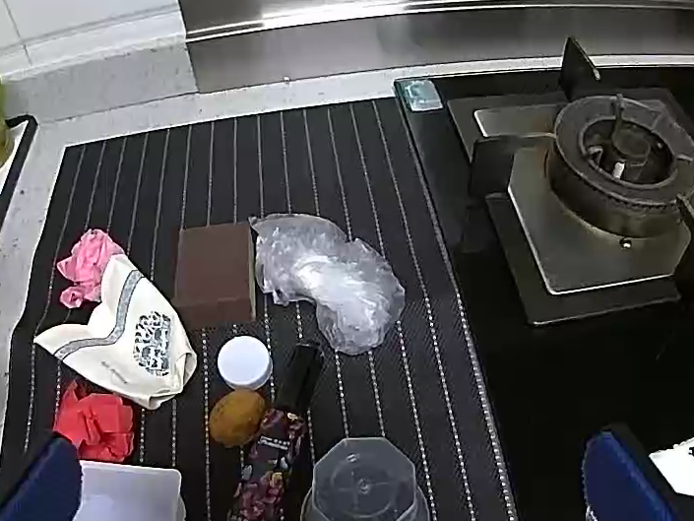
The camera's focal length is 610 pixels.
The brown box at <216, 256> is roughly 1.9 inches across.
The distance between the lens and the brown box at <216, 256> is 15.1 inches.
